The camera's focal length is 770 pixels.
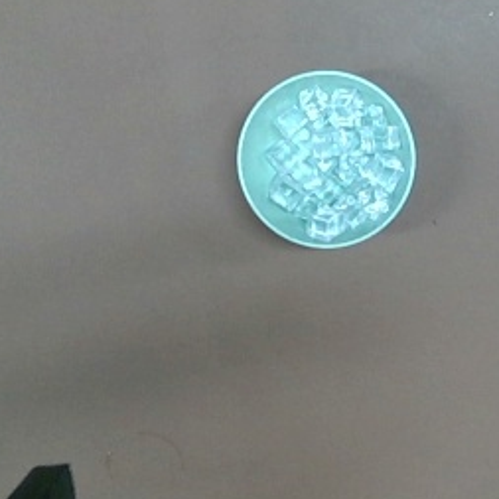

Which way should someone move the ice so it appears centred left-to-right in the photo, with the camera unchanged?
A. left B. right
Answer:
A. left
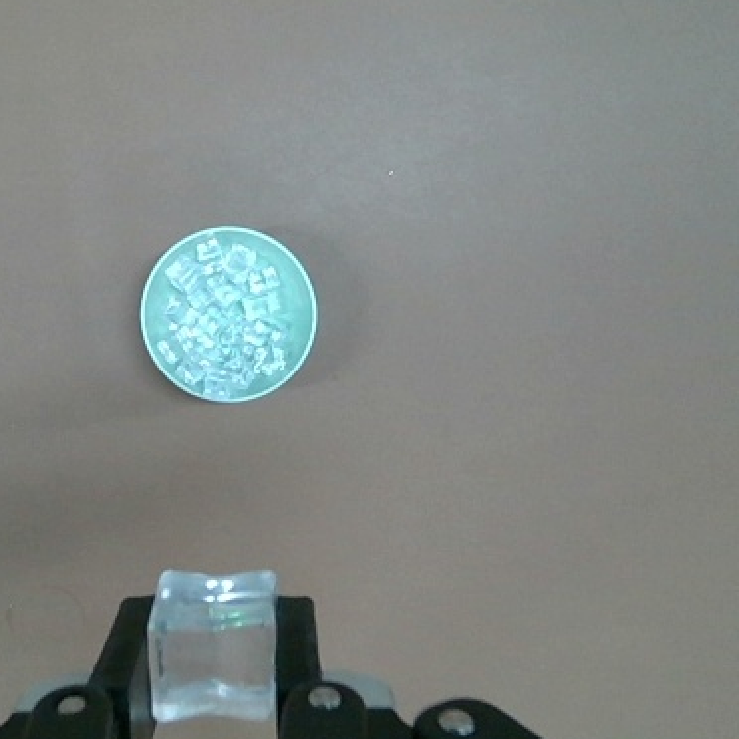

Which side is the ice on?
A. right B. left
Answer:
B. left
